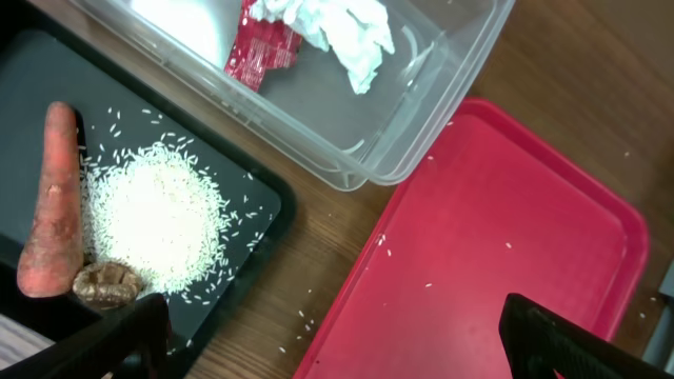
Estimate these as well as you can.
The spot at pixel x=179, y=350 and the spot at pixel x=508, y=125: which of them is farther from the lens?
The farther one is the spot at pixel x=508, y=125.

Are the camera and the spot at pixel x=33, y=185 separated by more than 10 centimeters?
Yes

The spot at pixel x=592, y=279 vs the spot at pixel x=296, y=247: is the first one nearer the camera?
No

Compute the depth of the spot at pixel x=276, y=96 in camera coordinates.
Roughly 30.5 centimeters from the viewpoint.

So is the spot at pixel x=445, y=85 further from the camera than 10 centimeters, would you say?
Yes

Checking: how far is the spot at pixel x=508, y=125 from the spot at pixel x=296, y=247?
It's about 24.7 centimeters.

